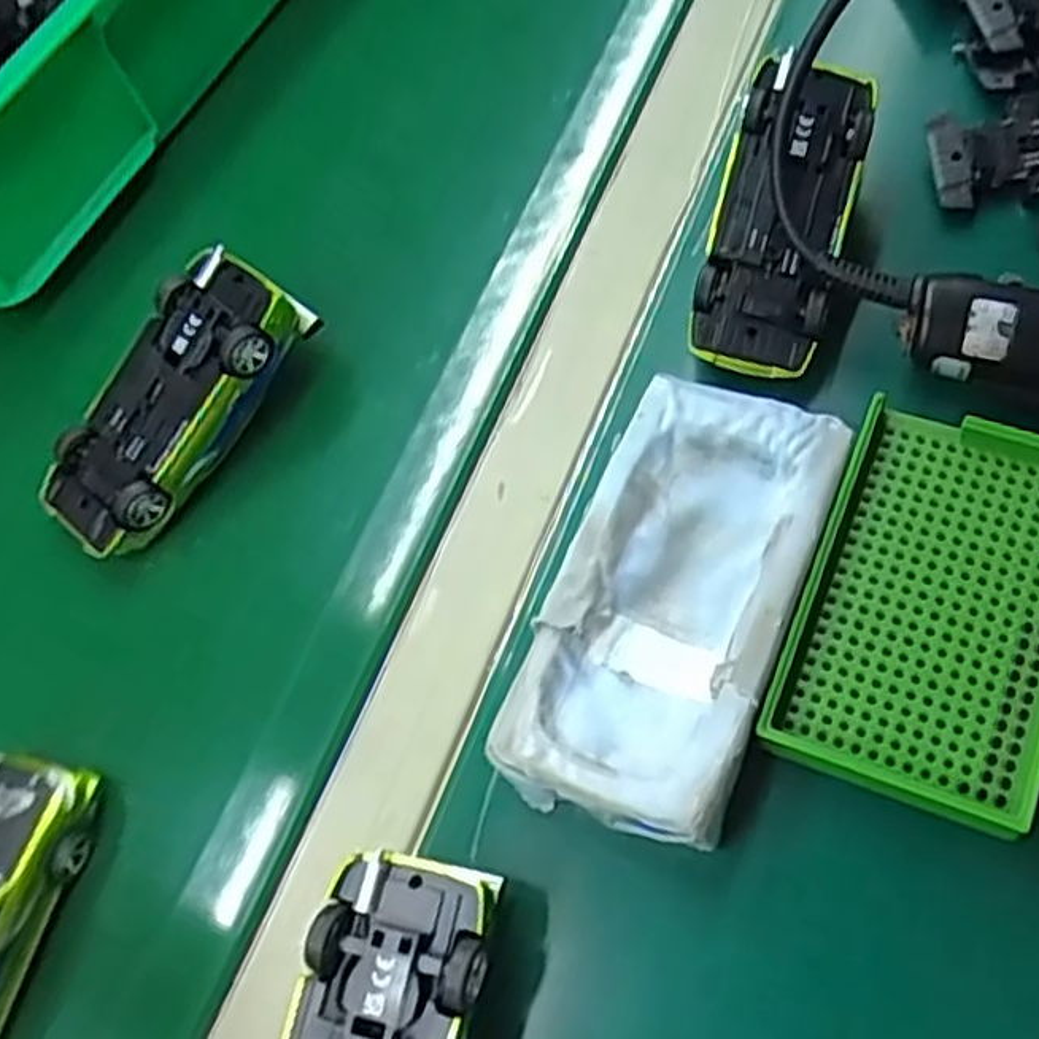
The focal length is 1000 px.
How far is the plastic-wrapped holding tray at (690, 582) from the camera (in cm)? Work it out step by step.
Edges: (746, 395), (604, 826)
Actual span ~ 16.5 cm
Apparent span = sqrt((746 - 604)**2 + (826 - 395)**2) = 454 px
Depth = focal length * actual span / apparent span = 1000 * 16.5 / 454 = 36.3 cm
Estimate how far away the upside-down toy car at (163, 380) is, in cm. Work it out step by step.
Edges: (264, 274), (71, 537)
Actual span ~ 13.8 cm
Apparent span = sqrt((264 - 71)**2 + (537 - 274)**2) = 326 px
Depth = focal length * actual span / apparent span = 1000 * 13.8 / 326 = 42.3 cm
